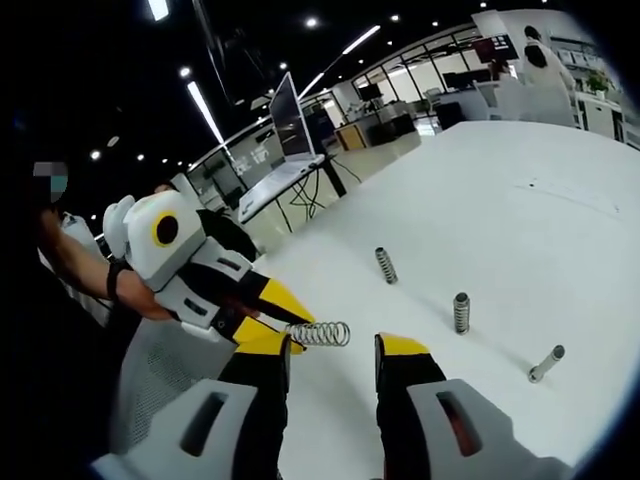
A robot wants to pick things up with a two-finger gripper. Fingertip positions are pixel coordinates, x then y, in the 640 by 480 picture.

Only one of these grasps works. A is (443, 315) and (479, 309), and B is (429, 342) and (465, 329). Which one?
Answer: A

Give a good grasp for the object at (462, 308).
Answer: [[446, 315], [476, 315]]

